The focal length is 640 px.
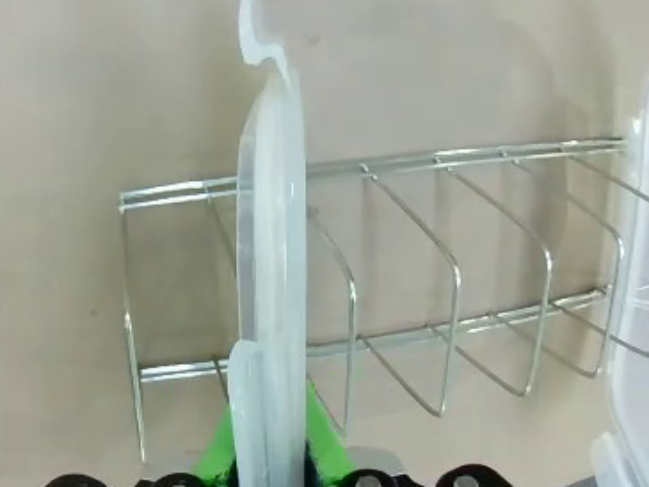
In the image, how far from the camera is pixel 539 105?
0.314 m

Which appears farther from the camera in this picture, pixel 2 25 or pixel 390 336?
pixel 390 336

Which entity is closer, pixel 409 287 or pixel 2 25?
pixel 2 25

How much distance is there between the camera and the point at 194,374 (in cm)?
30.8

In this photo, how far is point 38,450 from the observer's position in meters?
0.302

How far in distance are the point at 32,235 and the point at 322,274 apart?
13.7cm

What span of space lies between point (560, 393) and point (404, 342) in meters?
0.126

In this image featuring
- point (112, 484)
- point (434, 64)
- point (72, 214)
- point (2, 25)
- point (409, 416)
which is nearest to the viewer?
point (2, 25)

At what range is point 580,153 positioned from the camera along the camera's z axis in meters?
0.331

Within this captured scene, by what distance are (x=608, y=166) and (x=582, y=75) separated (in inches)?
2.18

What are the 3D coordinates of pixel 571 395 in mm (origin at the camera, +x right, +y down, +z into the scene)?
(161, 97, 388)

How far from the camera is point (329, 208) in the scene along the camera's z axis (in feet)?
0.985

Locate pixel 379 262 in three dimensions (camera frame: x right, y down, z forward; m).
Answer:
(0.027, 0.009, 0.317)

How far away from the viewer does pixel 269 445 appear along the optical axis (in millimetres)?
128

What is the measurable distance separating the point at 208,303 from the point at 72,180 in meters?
0.086

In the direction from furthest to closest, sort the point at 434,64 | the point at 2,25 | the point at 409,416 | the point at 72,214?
the point at 409,416, the point at 434,64, the point at 72,214, the point at 2,25

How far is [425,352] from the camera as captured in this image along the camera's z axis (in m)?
0.343

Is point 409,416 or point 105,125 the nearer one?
point 105,125

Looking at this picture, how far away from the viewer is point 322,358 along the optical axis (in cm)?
32.5

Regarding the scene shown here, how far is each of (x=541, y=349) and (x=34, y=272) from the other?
282mm

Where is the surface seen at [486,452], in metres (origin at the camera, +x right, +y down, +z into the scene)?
(0.104, 0.130, 0.382)

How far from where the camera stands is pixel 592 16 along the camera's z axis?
0.308 m

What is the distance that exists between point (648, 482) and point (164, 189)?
0.261m
